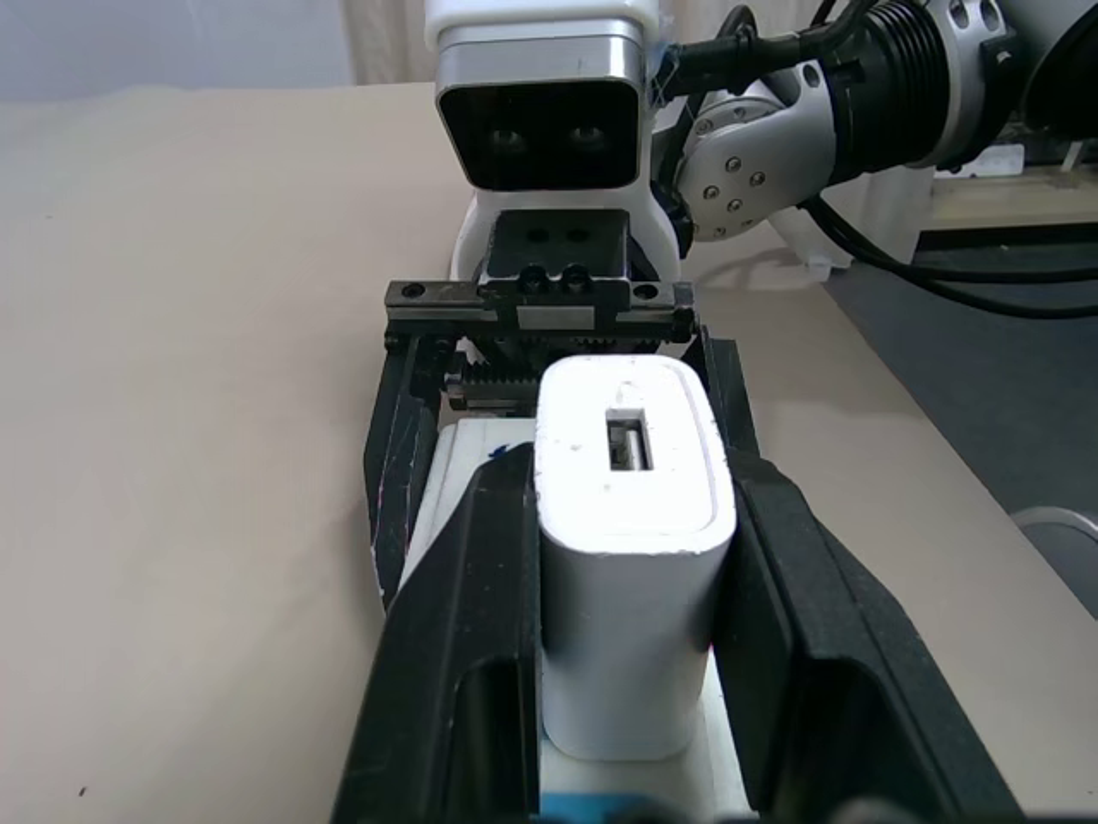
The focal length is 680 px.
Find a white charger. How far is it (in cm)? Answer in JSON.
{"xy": [630, 548], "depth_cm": 7.2}
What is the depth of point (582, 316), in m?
0.166
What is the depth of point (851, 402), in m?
0.235
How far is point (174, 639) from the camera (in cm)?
16.4
